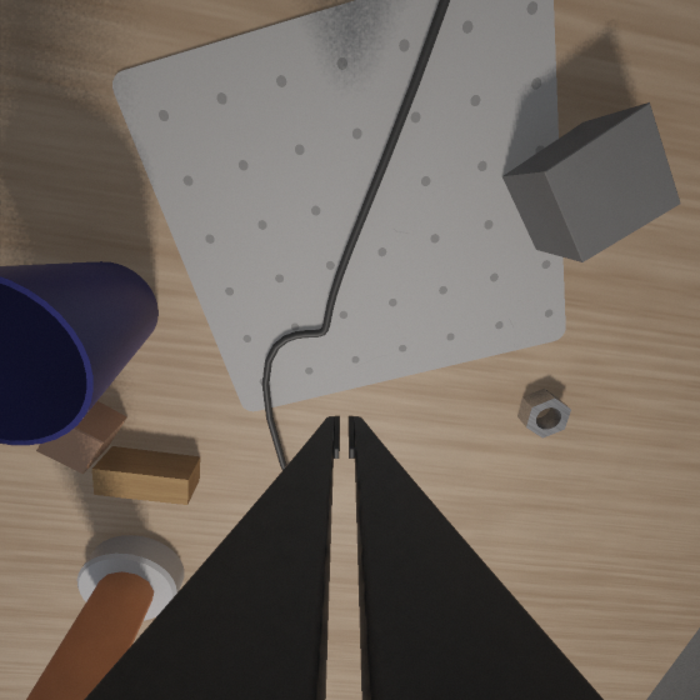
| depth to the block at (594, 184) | 20.2 cm |
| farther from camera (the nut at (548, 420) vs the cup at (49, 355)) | The nut |
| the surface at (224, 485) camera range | 34.2 cm |
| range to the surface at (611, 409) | 32.4 cm |
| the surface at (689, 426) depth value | 33.3 cm |
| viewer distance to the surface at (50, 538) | 35.9 cm |
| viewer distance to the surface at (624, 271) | 28.0 cm |
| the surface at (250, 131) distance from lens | 23.8 cm |
